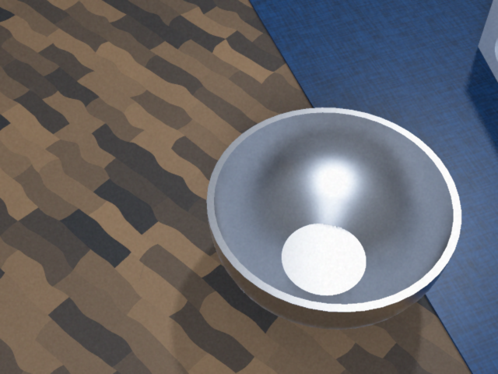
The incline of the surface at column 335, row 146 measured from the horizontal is 69 deg.
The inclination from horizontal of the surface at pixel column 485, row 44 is 90 deg.
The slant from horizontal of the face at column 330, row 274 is 0 deg.
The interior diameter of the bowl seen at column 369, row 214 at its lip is 12.3 cm.
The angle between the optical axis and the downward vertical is 38 deg.
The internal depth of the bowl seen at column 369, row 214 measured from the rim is 5.7 cm.
